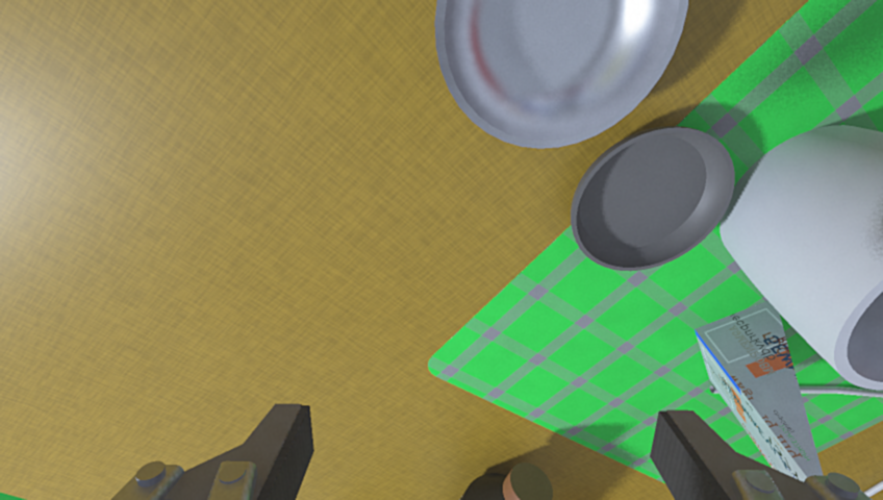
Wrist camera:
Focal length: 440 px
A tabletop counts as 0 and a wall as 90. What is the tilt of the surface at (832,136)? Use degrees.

~83°

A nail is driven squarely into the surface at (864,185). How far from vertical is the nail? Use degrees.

~88°

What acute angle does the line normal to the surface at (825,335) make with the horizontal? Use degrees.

~0°

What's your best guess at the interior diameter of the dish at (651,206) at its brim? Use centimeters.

~6.8 cm

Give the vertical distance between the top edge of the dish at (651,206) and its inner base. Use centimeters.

~1.0 cm

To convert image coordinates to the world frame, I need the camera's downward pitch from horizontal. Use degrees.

~56°

